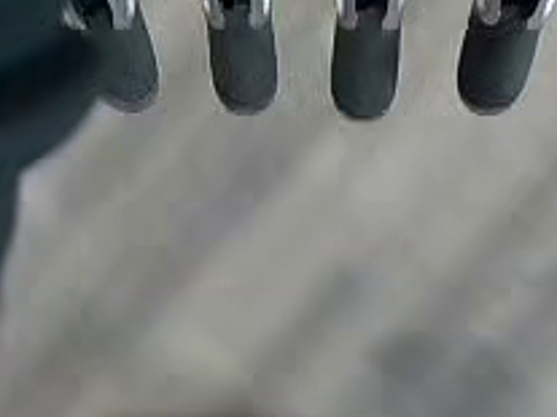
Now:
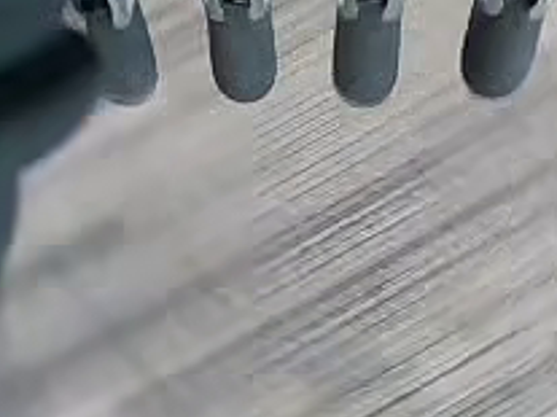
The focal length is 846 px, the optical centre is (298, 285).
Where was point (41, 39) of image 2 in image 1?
on the gripper
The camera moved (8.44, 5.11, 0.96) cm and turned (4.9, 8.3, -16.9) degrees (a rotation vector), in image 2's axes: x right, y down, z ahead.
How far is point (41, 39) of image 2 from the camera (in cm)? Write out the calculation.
Match in image 1: it moves with the camera, so can't triangulate
Estimated depth ≈ 5.8 cm
